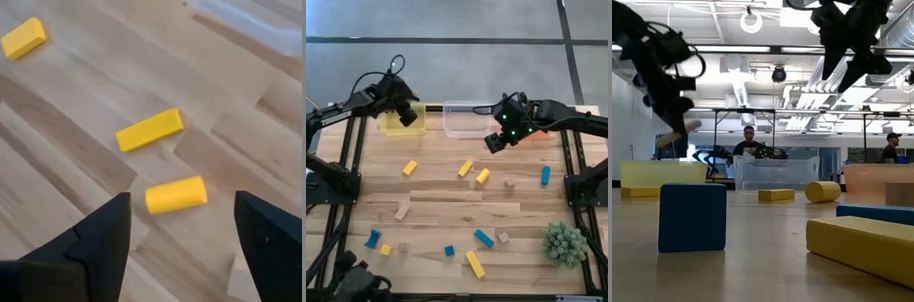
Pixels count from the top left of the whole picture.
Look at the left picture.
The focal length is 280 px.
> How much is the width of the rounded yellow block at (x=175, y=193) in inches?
1.2 in
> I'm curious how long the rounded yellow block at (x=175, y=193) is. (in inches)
2.6 in
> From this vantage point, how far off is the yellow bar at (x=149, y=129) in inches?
12.3 in
